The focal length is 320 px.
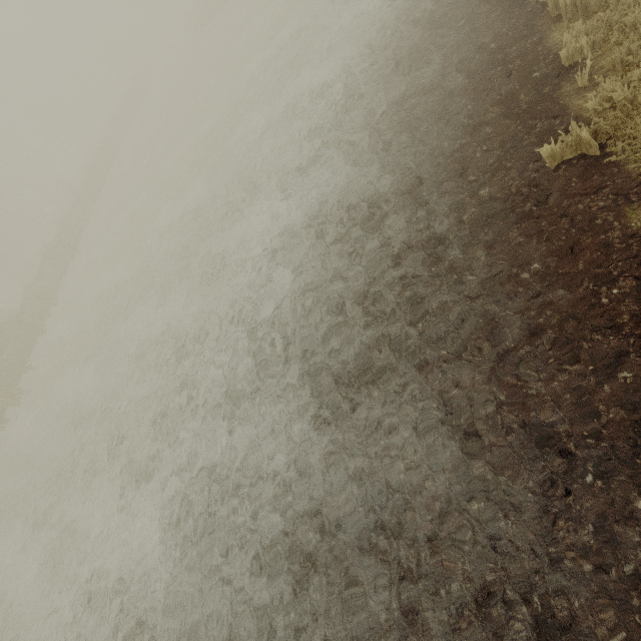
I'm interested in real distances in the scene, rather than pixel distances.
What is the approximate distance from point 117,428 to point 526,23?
11047mm

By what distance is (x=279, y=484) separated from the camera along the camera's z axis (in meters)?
4.19

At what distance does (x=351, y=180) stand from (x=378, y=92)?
217 cm

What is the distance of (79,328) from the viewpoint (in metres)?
14.4

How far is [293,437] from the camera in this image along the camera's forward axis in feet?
14.3

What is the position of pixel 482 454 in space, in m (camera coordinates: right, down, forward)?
(1.46, 1.21, 2.89)

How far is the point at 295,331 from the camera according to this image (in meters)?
5.16

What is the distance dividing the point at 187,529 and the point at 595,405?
18.1 ft

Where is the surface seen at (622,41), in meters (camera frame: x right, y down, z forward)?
(3.05, -2.82, 3.24)

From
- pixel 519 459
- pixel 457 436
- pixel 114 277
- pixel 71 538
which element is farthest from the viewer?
pixel 114 277

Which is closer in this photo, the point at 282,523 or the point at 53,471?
the point at 282,523

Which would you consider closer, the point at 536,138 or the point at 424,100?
the point at 536,138

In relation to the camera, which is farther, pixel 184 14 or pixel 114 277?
pixel 184 14

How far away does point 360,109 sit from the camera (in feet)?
21.6

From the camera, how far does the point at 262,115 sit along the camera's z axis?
33.9ft

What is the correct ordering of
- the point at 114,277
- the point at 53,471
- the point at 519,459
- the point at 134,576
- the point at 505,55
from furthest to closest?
the point at 114,277 > the point at 53,471 > the point at 134,576 > the point at 505,55 > the point at 519,459

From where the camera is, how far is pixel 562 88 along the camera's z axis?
12.5ft

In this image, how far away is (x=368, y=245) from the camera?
488cm

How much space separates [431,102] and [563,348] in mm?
4510

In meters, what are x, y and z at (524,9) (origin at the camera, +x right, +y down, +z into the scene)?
(2.99, -4.56, 4.70)
